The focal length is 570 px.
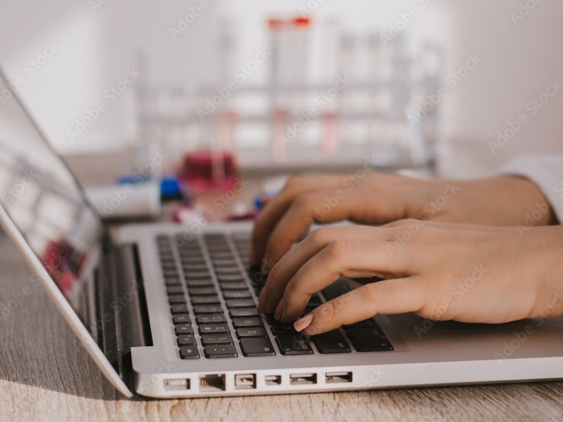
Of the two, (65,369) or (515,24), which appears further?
(515,24)

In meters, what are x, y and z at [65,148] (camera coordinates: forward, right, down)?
(2.08, -0.79, -0.23)

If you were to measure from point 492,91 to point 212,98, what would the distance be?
114 cm

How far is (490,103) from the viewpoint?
1815 mm

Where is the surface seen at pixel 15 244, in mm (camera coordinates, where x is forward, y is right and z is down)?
(330, -154, 19)

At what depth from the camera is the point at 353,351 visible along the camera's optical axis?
1.25 ft

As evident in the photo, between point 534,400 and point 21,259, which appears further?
point 21,259

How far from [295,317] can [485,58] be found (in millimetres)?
1687

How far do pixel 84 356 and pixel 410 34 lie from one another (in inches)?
33.6

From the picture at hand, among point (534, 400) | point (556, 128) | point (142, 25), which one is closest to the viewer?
point (534, 400)

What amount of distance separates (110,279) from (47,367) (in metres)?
0.14

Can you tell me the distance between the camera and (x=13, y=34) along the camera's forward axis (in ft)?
6.80

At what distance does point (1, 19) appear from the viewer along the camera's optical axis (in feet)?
6.72

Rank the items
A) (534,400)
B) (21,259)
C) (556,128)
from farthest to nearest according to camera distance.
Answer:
1. (556,128)
2. (21,259)
3. (534,400)

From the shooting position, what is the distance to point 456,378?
14.7 inches

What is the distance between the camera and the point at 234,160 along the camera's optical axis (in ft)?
3.13

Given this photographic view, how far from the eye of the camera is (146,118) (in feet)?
3.04

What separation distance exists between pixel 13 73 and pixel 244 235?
5.94 feet

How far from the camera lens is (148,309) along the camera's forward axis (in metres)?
0.44

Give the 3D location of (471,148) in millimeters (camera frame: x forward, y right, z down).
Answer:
(1364, 448, -148)

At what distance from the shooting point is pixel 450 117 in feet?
6.99

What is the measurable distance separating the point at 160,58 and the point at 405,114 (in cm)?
137

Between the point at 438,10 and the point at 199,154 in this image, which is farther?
the point at 438,10
